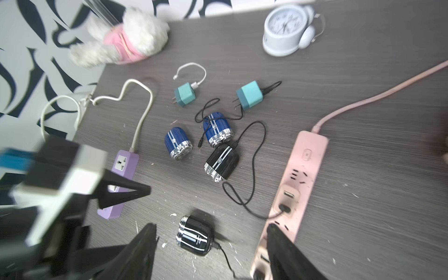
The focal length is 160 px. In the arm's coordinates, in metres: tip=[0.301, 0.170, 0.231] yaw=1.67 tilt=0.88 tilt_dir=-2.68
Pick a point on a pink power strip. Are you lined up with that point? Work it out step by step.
Pink power strip: pixel (293, 194)
Where the gripper would land if lowered vertically: (263, 211)
Offset right in the image ≈ 0.052 m
Offset up in the image ≈ 0.026 m
Image right, in the arm's axes = (cos(yaw), sin(yaw)) = (cos(1.67), sin(1.67)) = (-0.099, 0.995)
Image up, in the arm's axes = (-sin(yaw), cos(yaw)) = (-0.995, -0.099)
Move = offset right · image right + offset up · image up = 0.052 · (-0.099, 0.995) + 0.026 · (-0.995, -0.099) = (-0.031, 0.049) m
Goal = tip + move = (0.301, 0.170) + (-0.031, 0.049) = (0.270, 0.219) m
Distance to move = √((-0.031)² + 0.049²) = 0.058 m
Lined up (within 0.02 m)? 0.058 ≥ 0.02, so no
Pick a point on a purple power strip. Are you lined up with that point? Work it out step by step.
Purple power strip: pixel (126, 159)
Where the gripper would land if lowered vertically: (263, 211)
Offset right in the image ≈ -0.331 m
Offset up in the image ≈ 0.108 m
Image right, in the arm's axes = (cos(yaw), sin(yaw)) = (cos(1.67), sin(1.67)) = (-0.099, 0.995)
Image up, in the arm's axes = (-sin(yaw), cos(yaw)) = (-0.995, -0.099)
Move = offset right · image right + offset up · image up = -0.331 · (-0.099, 0.995) + 0.108 · (-0.995, -0.099) = (-0.075, -0.340) m
Goal = tip + move = (0.301, 0.170) + (-0.075, -0.340) = (0.226, -0.170) m
Distance to move = √((-0.075)² + (-0.340)²) = 0.348 m
Lined up (within 0.02 m)? 0.348 ≥ 0.02, so no
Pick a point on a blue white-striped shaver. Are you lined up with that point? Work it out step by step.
Blue white-striped shaver: pixel (179, 146)
Where the gripper would land if lowered vertically: (263, 211)
Offset right in the image ≈ -0.169 m
Offset up in the image ≈ 0.124 m
Image right, in the arm's axes = (cos(yaw), sin(yaw)) = (cos(1.67), sin(1.67)) = (-0.099, 0.995)
Image up, in the arm's axes = (-sin(yaw), cos(yaw)) = (-0.995, -0.099)
Move = offset right · image right + offset up · image up = -0.169 · (-0.099, 0.995) + 0.124 · (-0.995, -0.099) = (-0.107, -0.180) m
Goal = tip + move = (0.301, 0.170) + (-0.107, -0.180) = (0.194, -0.010) m
Distance to move = √((-0.107)² + (-0.180)²) = 0.209 m
Lined up (within 0.02 m)? 0.209 ≥ 0.02, so no
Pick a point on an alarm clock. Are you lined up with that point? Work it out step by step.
Alarm clock: pixel (290, 31)
Where the gripper would land if lowered vertically: (263, 211)
Offset right in the image ≈ 0.087 m
Offset up in the image ≈ 0.320 m
Image right, in the arm's axes = (cos(yaw), sin(yaw)) = (cos(1.67), sin(1.67)) = (-0.099, 0.995)
Image up, in the arm's axes = (-sin(yaw), cos(yaw)) = (-0.995, -0.099)
Move = offset right · image right + offset up · image up = 0.087 · (-0.099, 0.995) + 0.320 · (-0.995, -0.099) = (-0.327, 0.055) m
Goal = tip + move = (0.301, 0.170) + (-0.327, 0.055) = (-0.026, 0.225) m
Distance to move = √((-0.327)² + 0.055²) = 0.332 m
Lined up (within 0.02 m)? 0.332 ≥ 0.02, so no
